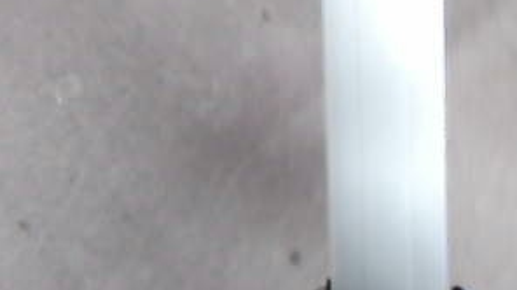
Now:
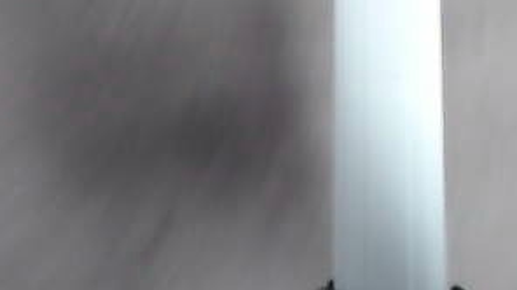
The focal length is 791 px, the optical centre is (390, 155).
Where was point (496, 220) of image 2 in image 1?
out of view
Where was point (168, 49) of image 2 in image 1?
[244, 115]
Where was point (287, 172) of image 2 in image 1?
hidden
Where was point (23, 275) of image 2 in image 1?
out of view
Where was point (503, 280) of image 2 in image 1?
out of view
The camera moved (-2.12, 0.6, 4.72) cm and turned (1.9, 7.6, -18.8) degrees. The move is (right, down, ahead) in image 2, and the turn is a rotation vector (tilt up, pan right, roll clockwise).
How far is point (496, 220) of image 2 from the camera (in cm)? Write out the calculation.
Same point in image 1: out of view, so can't triangulate
Depth by eye ≈ 31.3 cm
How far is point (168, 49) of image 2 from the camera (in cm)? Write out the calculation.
Same point in image 1: (244, 115)
Lens distortion: small
Without the rotation = (244, 115) rotated by (-1.9, -7.6, 18.8) degrees = (152, 76)
Parallax in y = 76 - 49 = 27 px
Pixels from centre = 76 - 155 = -79 px
Depth = (focal length * move down - pixels from centre * move ahead) / parallax = (791 * 0.6 - (-79) * 4.72) / 27 = (474.6 - (-372.88)) / 27 = 847.48 / 27 = 31.4 cm
